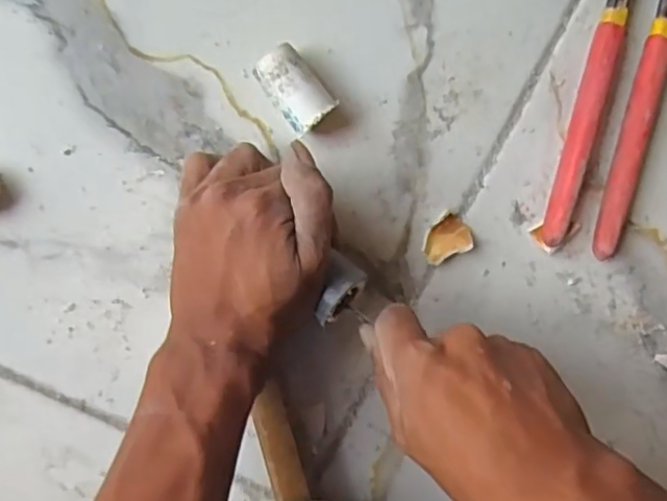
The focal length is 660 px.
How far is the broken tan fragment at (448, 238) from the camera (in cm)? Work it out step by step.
Opposite edges: (423, 251), (470, 228)
Physical size: about 3.0 cm
Apparent size = sqrt((470 - 423)^2 + (251 - 228)^2) = 52 px
Depth = focal length * physical size / apparent size = 660 * 3.0 / 52 = 38.1 cm
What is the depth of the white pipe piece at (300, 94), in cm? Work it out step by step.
Opposite edges: (265, 55), (320, 121)
Physical size: about 4.6 cm
Apparent size = sqrt((320 - 265)^2 + (121 - 55)^2) = 86 px
Depth = focal length * physical size / apparent size = 660 * 4.6 / 86 = 35.3 cm
